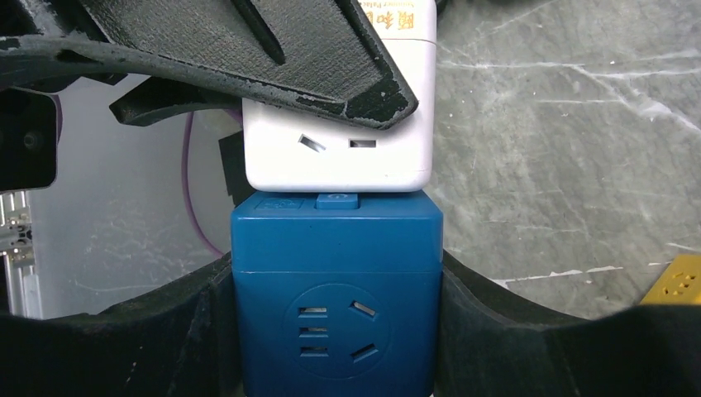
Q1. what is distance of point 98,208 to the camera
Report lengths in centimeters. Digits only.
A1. 48.3

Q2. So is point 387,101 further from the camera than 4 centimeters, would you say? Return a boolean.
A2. true

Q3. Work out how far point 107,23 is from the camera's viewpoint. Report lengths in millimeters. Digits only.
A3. 84

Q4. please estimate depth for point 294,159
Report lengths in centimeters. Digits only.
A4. 10.2

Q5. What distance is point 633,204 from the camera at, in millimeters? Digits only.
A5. 269

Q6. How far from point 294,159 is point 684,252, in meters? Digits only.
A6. 0.304

